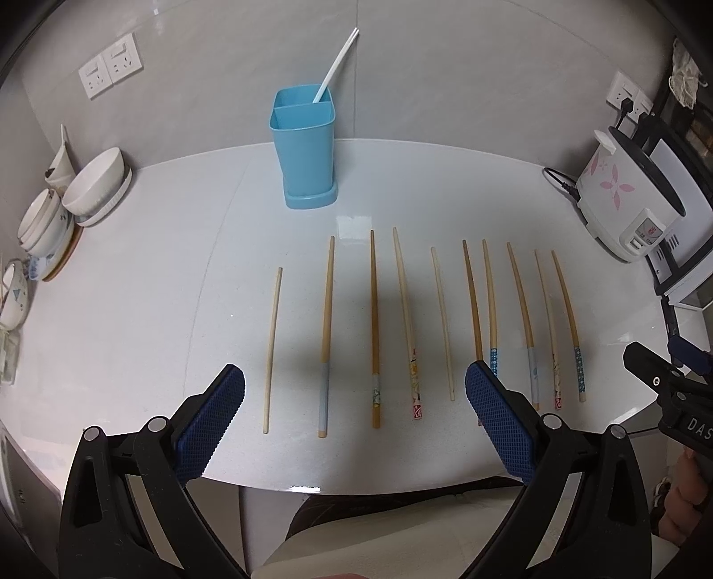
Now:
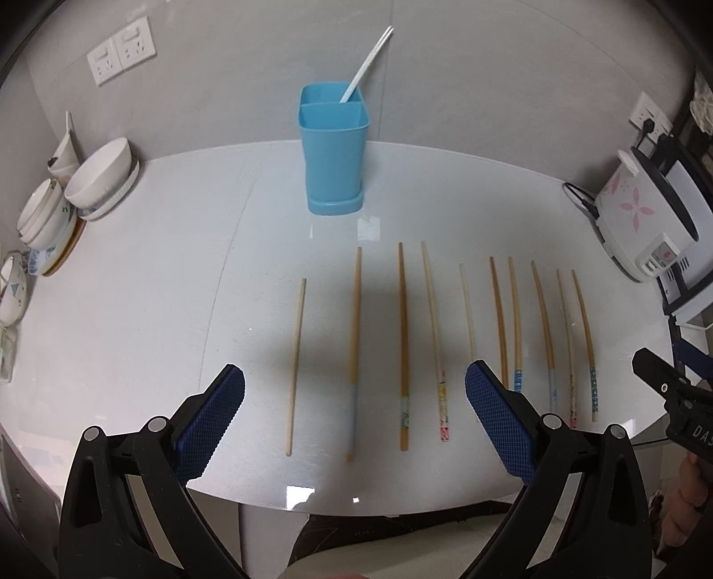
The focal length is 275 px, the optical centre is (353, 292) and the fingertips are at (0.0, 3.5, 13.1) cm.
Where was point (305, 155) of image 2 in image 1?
[278, 154]
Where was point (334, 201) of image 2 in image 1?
[309, 195]
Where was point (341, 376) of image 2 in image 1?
[314, 355]
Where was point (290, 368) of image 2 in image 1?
[267, 348]
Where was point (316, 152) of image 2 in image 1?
[289, 150]
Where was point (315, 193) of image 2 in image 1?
[291, 188]
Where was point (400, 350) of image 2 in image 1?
[371, 330]
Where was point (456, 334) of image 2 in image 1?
[428, 314]
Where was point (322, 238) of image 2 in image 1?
[299, 230]
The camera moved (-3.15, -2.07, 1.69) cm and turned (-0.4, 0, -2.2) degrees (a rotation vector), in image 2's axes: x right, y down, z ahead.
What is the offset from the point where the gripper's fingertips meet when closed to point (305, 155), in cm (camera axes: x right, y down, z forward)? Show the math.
Same point in image 1: (278, 154)
Lens distortion: too large to triangulate
Depth ~ 28.4 cm
Right of the camera ~ -5.5 cm
Down from the camera ~ -15.7 cm
Offset = (right, down, depth) - fingertips = (-5.5, -15.7, 28.4) - (0.0, 3.5, 13.1) = (-5.5, -19.2, 15.3) cm
Is that point where the fingertips would close? no
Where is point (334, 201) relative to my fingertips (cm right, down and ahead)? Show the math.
Same point in image 1: (309, 195)
Lens distortion: too large to triangulate
Depth ~ 34.6 cm
Right of the camera ~ -2.5 cm
Down from the camera ~ -12.0 cm
Offset = (right, down, depth) - fingertips = (-2.5, -12.0, 34.6) - (0.0, 3.5, 13.1) = (-2.5, -15.5, 21.5) cm
Is that point where the fingertips would close? no
